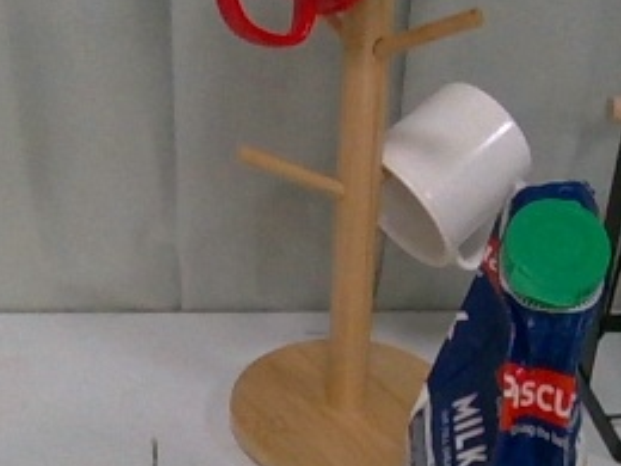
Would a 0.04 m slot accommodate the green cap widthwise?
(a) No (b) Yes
b
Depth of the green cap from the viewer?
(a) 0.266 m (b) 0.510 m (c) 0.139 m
a
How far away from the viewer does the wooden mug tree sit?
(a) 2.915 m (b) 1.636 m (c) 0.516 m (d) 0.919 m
c
